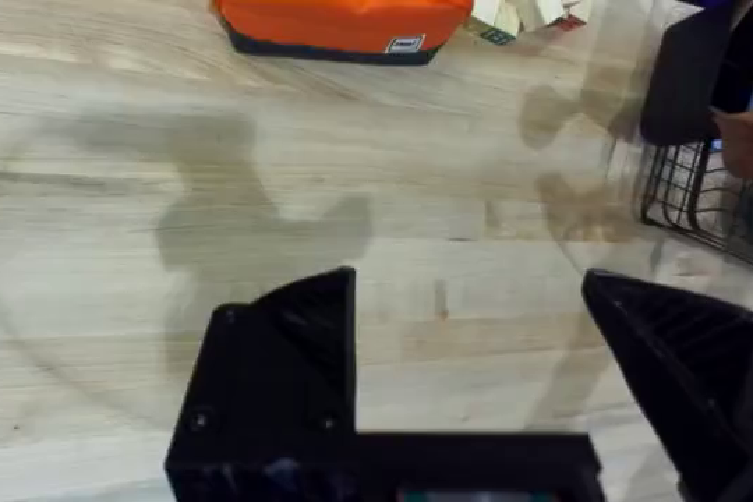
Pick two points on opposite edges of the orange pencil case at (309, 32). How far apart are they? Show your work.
Real size ≈ 20.8 cm
Opposite edges: (227, 32), (452, 32)
Apparent size = 452 - 227 = 225 px
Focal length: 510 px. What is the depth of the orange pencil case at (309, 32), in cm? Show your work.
Depth = focal length * real size / apparent size = 510 * 20.8 / 225 = 47.1 cm
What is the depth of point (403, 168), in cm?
53.9
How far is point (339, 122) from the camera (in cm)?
50.9
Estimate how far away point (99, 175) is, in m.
0.43
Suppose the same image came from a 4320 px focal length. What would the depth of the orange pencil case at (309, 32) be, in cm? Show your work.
Depth = focal length * real size / apparent size = 4320 * 20.8 / 225 = 399.4 cm
